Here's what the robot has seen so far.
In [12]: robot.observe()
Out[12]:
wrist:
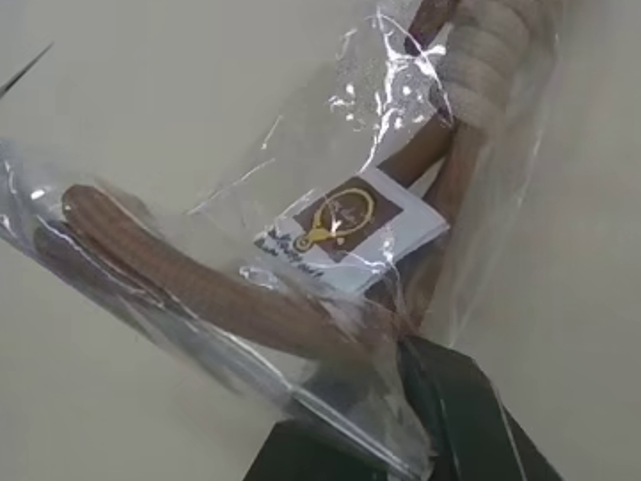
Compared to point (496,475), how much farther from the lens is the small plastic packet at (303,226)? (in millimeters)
48 millimeters
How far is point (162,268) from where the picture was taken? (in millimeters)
77 millimeters
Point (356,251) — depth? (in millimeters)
104 millimeters
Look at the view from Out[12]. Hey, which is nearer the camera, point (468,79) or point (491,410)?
point (491,410)
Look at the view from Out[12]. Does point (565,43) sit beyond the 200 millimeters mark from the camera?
no
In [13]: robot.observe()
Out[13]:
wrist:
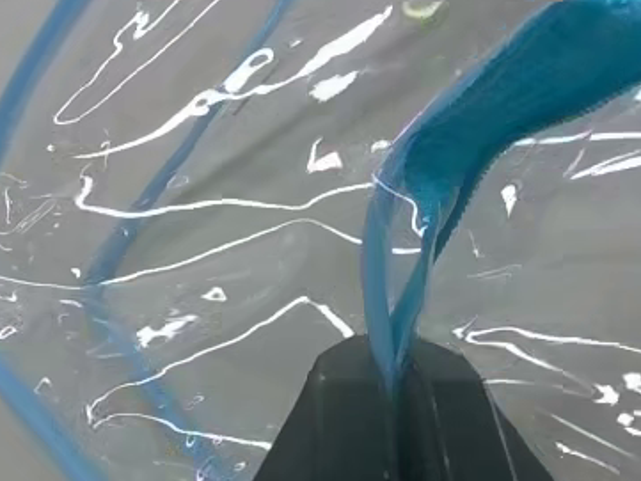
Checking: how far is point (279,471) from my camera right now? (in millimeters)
67 millimeters
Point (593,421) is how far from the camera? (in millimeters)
146 millimeters
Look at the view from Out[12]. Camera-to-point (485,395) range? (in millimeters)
75 millimeters
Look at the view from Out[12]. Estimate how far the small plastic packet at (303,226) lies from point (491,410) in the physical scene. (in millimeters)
49 millimeters
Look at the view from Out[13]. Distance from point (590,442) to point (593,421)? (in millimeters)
5 millimeters
